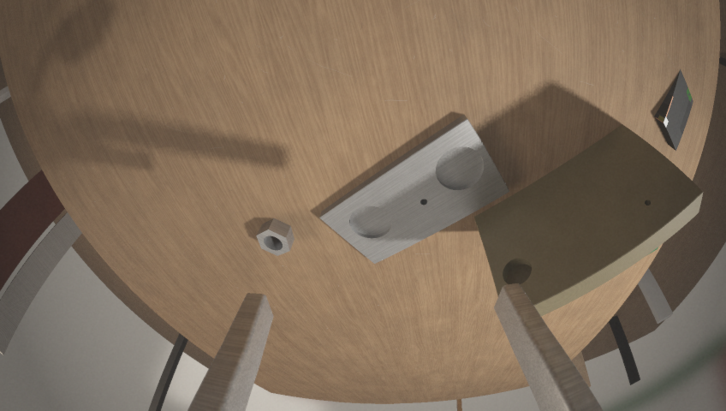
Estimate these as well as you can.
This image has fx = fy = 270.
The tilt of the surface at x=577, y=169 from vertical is 0 deg.
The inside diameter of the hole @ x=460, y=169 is 38 mm.
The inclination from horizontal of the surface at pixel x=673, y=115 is 12 deg.
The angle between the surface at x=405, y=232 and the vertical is 90 deg.
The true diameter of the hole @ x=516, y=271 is 23 mm.
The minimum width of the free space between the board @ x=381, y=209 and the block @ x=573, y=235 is 13 mm.
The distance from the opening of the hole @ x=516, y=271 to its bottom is 10 mm.
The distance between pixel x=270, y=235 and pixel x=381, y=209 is 108 mm.
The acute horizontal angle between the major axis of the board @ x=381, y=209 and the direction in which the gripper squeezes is 40 deg.
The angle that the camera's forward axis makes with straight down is 38 deg.
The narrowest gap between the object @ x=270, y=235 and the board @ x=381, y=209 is 39 mm.
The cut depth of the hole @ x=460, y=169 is 4 mm.
